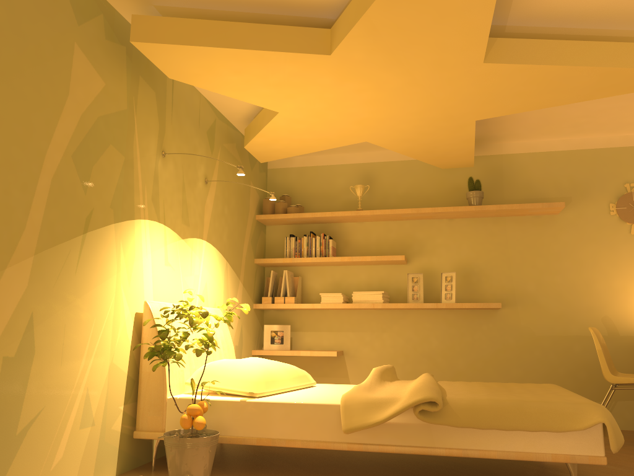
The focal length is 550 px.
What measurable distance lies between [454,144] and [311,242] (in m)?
1.51

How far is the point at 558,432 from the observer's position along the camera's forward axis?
2436 millimetres

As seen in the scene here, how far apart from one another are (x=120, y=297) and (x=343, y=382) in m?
2.53

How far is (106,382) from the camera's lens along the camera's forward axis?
8.96 ft

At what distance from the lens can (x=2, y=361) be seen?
209 centimetres

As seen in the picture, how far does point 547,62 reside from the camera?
9.71 ft

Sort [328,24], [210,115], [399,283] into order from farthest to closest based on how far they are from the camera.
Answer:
1. [399,283]
2. [210,115]
3. [328,24]

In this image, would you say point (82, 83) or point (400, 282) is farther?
point (400, 282)

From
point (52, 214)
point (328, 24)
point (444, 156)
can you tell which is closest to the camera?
point (52, 214)

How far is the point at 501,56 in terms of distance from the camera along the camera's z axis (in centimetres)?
295

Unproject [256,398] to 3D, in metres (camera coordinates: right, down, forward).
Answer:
(-0.31, 0.83, 2.84)

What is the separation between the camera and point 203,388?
299 cm

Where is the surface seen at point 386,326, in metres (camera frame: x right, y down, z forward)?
(0.61, 0.78, 4.84)

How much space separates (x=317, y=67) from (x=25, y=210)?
64.5 inches

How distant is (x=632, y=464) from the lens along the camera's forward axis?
3.14 metres

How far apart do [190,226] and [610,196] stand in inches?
136

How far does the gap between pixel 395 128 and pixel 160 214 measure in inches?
68.2

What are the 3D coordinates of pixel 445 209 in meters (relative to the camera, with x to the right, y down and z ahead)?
(1.08, -0.24, 4.60)

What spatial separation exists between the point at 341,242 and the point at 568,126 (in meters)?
2.14

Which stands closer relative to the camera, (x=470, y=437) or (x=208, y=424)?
(x=470, y=437)

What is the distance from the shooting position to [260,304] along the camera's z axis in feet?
15.8

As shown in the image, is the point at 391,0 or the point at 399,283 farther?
the point at 399,283

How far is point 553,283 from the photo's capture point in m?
4.59
